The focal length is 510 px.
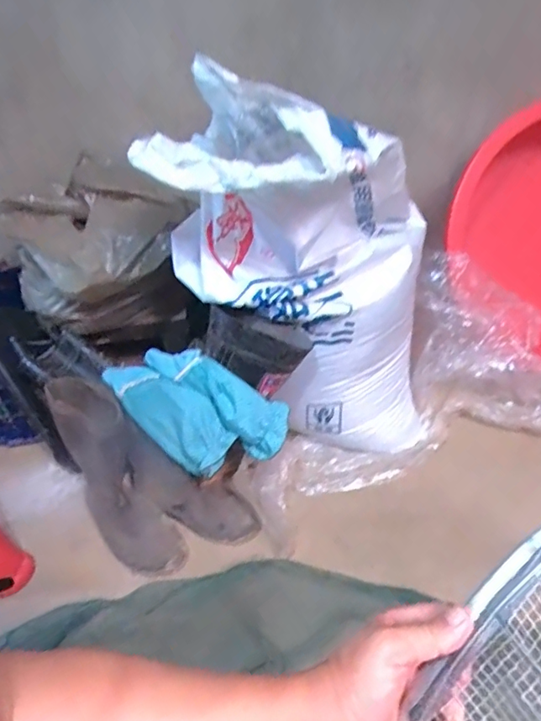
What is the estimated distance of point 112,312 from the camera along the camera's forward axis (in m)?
1.022

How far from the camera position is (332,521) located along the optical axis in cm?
92.8

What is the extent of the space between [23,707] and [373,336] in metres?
0.703

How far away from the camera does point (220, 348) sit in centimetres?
78.6

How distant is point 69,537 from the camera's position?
2.989 ft

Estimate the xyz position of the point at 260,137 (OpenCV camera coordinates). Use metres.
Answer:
(-0.013, -0.298, 0.685)

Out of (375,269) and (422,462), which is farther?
(422,462)

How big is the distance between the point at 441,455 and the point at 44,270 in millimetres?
826

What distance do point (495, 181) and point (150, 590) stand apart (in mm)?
1012

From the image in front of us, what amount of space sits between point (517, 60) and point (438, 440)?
0.847 metres

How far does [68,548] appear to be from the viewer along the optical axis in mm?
892

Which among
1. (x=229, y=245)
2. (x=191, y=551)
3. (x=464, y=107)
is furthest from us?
(x=464, y=107)

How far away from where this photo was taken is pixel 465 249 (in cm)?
112.2

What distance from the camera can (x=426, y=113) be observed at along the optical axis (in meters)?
1.171

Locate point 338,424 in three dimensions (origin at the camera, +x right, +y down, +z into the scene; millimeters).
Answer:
(131, 123, 978)

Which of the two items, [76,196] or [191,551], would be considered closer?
[191,551]

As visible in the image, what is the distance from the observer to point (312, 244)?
785 millimetres

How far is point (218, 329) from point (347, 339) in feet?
0.704

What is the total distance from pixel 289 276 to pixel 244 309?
93 mm

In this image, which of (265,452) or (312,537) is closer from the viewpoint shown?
(265,452)

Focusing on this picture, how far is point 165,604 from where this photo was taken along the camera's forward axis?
0.792m

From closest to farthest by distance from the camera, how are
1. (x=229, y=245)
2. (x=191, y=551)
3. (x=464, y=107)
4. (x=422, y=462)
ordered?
1. (x=229, y=245)
2. (x=191, y=551)
3. (x=422, y=462)
4. (x=464, y=107)

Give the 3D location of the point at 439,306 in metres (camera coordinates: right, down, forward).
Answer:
(0.342, -0.109, 1.034)
